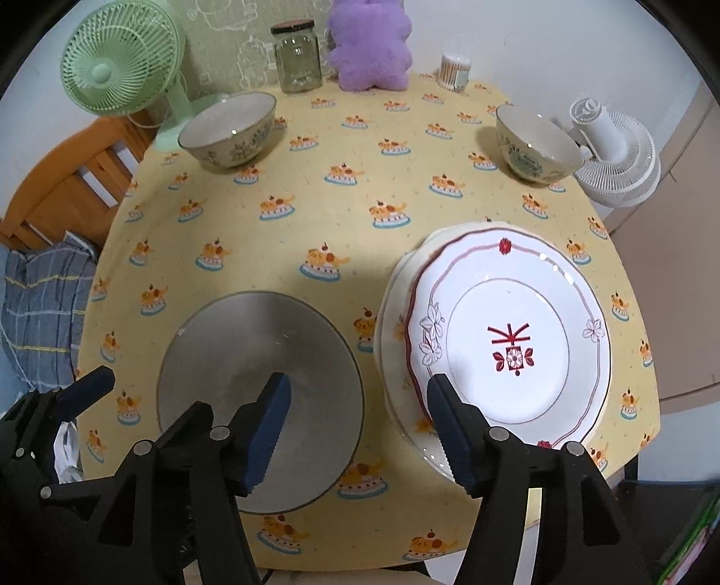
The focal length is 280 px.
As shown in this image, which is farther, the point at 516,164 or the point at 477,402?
the point at 516,164

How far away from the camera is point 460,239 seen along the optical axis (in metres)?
0.189

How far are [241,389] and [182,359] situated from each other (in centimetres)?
4.3

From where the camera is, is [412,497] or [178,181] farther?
[178,181]

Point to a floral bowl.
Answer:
(230, 128)

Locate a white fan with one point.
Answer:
(617, 149)

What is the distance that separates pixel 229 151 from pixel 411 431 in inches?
12.18

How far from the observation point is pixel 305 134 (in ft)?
1.037

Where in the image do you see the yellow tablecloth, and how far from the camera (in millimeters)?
(360, 234), 252 millimeters

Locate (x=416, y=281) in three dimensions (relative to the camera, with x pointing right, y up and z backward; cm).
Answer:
(3.8, 1.8, -17.7)

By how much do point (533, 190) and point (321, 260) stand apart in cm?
28.1

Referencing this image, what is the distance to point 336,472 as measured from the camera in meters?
0.119

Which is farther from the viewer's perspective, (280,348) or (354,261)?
(354,261)

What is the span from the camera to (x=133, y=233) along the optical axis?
10.47 inches

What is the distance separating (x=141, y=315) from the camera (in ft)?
0.743

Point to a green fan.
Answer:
[122,68]

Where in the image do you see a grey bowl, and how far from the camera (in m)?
(225, 353), 0.159 m

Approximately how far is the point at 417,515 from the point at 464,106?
54.6 centimetres

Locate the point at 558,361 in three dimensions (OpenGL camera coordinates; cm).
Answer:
(16.1, -4.2, -17.8)

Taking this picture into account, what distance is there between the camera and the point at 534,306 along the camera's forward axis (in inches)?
7.71

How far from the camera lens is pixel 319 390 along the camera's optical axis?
0.485 feet

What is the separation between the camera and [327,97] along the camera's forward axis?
1.172 ft
